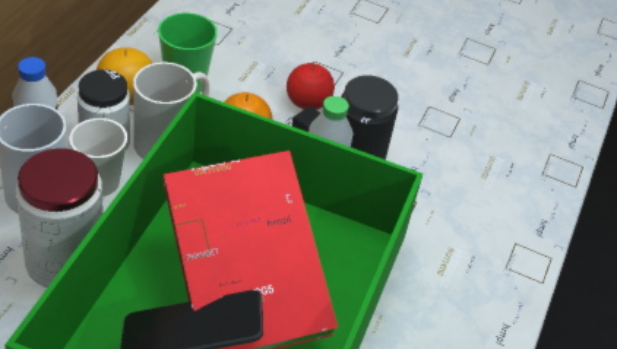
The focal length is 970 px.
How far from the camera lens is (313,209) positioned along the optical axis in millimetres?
1254

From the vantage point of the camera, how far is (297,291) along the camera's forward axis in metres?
1.064

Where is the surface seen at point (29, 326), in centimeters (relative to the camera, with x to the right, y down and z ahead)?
(-26.8, 14.6, 96.6)

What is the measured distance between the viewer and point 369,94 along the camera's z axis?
1.225 metres

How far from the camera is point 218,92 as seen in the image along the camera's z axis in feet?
4.548

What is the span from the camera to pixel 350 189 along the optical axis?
1.212m

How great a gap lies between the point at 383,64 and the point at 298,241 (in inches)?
18.56

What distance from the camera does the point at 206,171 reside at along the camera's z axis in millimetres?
1104

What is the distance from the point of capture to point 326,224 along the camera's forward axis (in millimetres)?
1240

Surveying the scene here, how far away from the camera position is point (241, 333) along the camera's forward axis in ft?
3.287

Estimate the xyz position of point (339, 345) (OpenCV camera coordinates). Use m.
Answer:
(0.036, 0.193, 1.120)
